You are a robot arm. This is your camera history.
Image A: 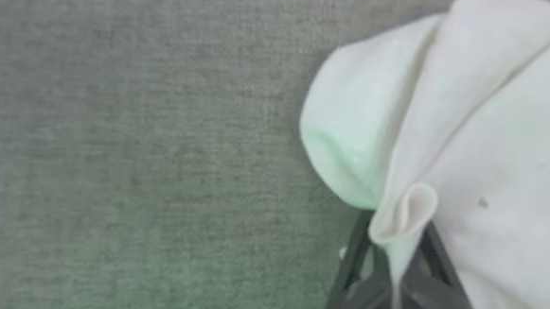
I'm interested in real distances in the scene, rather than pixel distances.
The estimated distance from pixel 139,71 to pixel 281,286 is 55 mm.
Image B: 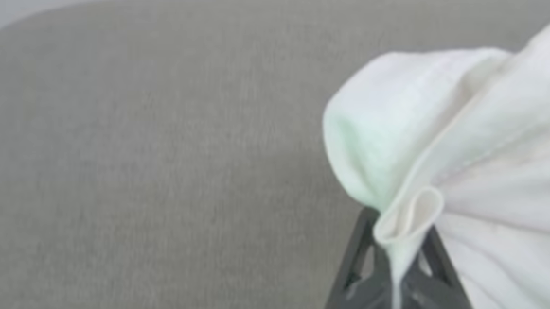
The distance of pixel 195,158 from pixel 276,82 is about 75 mm.
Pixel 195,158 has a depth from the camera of 297 mm.
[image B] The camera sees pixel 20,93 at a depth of 362 mm.
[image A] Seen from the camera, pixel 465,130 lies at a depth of 91 mm.
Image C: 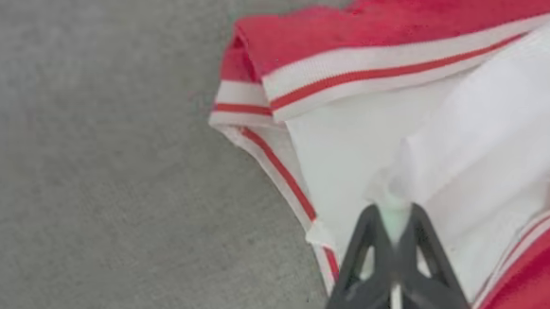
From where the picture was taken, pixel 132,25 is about 221 mm away.
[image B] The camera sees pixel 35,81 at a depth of 366 mm.
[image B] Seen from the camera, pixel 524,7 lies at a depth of 350 mm.
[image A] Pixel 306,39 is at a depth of 109 mm.
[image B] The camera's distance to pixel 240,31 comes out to 366 mm.
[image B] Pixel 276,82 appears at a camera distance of 325 mm.
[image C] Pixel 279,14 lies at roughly 208 mm from the camera.
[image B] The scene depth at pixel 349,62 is 330 mm.
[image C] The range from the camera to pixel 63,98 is 226 mm.
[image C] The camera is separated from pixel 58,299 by 227 mm.
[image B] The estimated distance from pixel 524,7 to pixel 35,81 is 373 mm.
